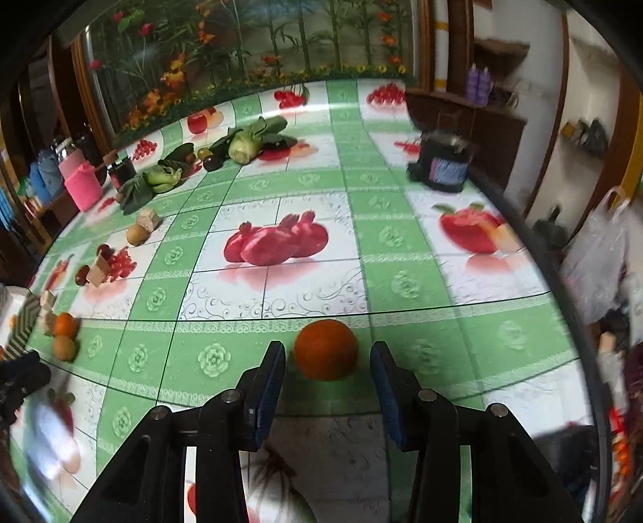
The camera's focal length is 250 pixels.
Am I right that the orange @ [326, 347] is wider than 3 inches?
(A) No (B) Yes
A
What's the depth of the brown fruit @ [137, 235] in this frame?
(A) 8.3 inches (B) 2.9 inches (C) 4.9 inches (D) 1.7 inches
A
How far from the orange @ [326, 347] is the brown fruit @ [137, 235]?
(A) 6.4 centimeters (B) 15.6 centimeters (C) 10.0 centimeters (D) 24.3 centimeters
D
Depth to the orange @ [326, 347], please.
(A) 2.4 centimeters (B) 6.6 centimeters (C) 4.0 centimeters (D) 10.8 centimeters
D
